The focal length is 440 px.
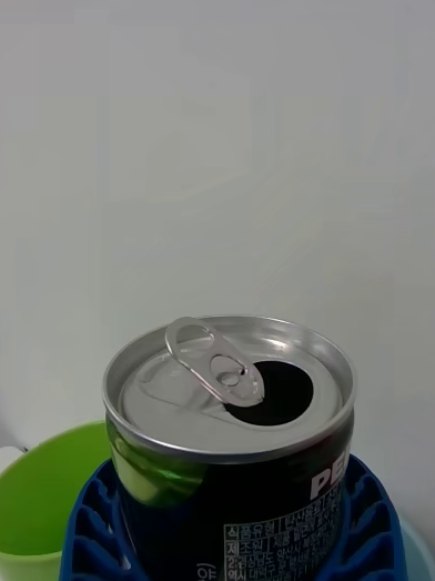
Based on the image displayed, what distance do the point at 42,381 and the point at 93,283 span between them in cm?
25.7

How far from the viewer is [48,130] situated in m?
0.405

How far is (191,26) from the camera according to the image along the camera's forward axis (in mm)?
273

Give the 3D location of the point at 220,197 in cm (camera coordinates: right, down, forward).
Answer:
(0.2, -6.3, 30.0)

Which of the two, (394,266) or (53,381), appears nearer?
(394,266)

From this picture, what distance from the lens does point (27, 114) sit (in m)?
0.419

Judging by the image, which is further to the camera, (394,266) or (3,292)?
(3,292)

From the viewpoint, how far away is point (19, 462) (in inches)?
15.46

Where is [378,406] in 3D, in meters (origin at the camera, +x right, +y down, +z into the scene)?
(0.101, 0.073, 0.268)

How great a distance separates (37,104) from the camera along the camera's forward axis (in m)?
0.403

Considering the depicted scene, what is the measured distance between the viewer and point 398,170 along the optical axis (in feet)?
0.720

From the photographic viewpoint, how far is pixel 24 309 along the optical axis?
0.570m

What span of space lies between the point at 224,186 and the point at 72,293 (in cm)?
25.2

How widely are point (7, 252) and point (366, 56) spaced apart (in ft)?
1.561

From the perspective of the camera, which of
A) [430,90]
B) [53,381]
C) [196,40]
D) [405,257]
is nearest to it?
[430,90]

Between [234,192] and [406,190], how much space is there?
11.1 centimetres

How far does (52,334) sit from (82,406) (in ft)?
0.324

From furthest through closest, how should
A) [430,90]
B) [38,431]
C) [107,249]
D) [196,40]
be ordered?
[38,431] > [107,249] > [196,40] > [430,90]

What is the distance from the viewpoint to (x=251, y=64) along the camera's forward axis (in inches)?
10.04

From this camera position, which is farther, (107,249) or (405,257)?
(107,249)

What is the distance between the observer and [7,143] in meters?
0.460

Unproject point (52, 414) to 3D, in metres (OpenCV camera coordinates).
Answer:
(-0.242, 0.183, 0.636)

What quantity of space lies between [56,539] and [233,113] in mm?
409
